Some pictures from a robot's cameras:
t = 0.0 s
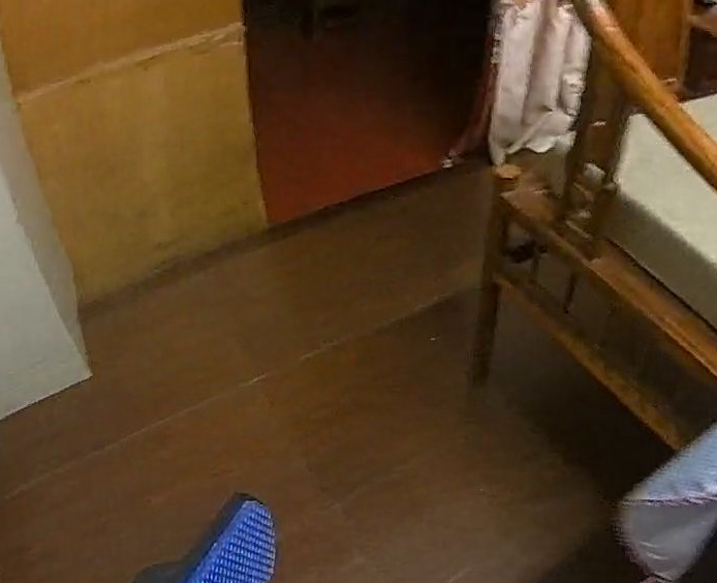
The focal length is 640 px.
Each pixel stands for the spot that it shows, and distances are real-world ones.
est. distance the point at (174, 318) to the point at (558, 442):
738mm
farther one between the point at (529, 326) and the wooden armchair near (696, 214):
the point at (529, 326)
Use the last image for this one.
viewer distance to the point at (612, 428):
961mm
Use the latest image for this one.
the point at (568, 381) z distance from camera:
1042mm
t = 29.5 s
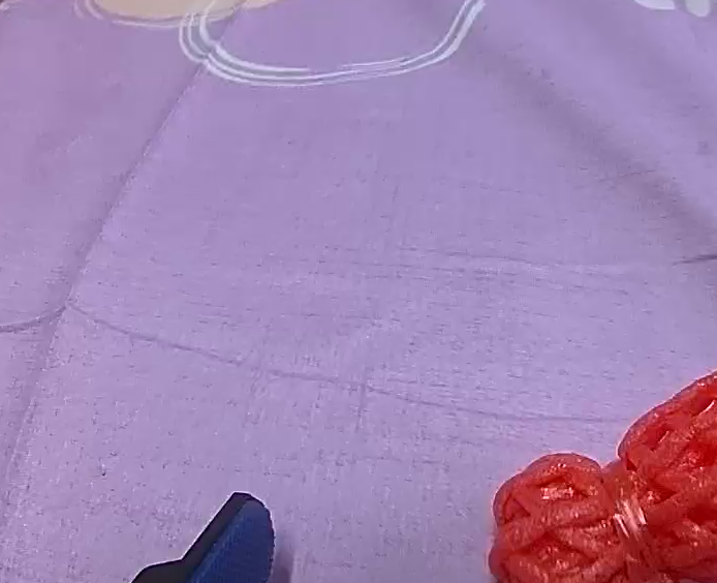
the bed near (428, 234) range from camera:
175mm
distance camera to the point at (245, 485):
133mm
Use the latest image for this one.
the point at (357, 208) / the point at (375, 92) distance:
60mm
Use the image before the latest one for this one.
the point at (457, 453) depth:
957mm
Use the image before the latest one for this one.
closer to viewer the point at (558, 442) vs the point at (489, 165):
the point at (558, 442)
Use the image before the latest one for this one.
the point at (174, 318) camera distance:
1195mm
